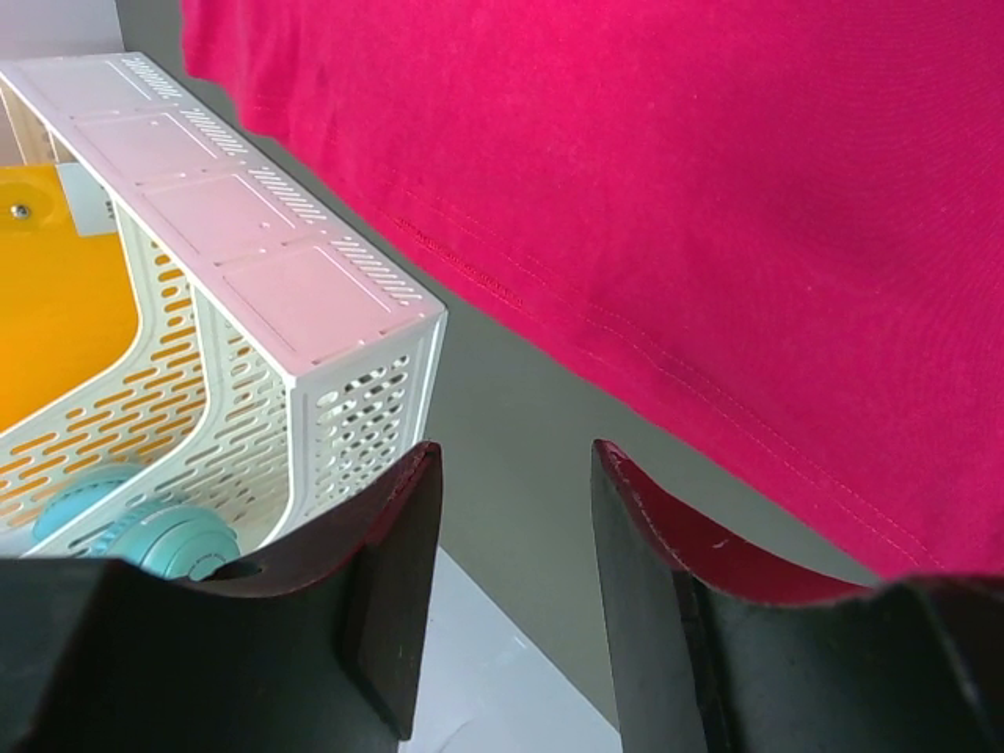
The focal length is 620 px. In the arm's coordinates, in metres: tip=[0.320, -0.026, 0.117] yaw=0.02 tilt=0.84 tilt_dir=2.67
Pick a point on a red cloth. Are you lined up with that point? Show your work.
Red cloth: pixel (730, 204)
Spot straight below the gripper: (713, 333)
Gap right in the image ≈ -0.001 m
Gap up in the image ≈ 0.043 m
Image right, in the arm's axes = (cos(yaw), sin(yaw)) = (cos(0.02), sin(0.02)) = (1.000, 0.020)
Image up, in the arm's axes = (-sin(yaw), cos(yaw)) = (-0.020, 1.000)
Move = gap right × image right + gap up × image up = -0.001 × (1.000, 0.020) + 0.043 × (-0.020, 1.000) = (-0.002, 0.043) m
New position = tip + move = (0.320, -0.026) + (-0.002, 0.043) = (0.318, 0.017) m
Length of the move = √((-0.002)² + 0.043²) = 0.043 m
Lined up (within 0.02 m)? 0.043 ≥ 0.02, so no
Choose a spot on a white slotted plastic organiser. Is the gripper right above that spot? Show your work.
White slotted plastic organiser: pixel (325, 396)
Spot straight below the gripper: (713, 333)
Gap right in the image ≈ -0.144 m
Gap up in the image ≈ -0.053 m
Image right, in the arm's axes = (cos(yaw), sin(yaw)) = (cos(0.02), sin(0.02)) = (1.000, 0.020)
Image up, in the arm's axes = (-sin(yaw), cos(yaw)) = (-0.020, 1.000)
Move = gap right × image right + gap up × image up = -0.144 × (1.000, 0.020) + (-0.053) × (-0.020, 1.000) = (-0.143, -0.056) m
New position = tip + move = (0.320, -0.026) + (-0.143, -0.056) = (0.177, -0.082) m
Length of the move = √((-0.143)² + (-0.056)²) = 0.154 m
Lined up (within 0.02 m)? 0.154 ≥ 0.02, so no
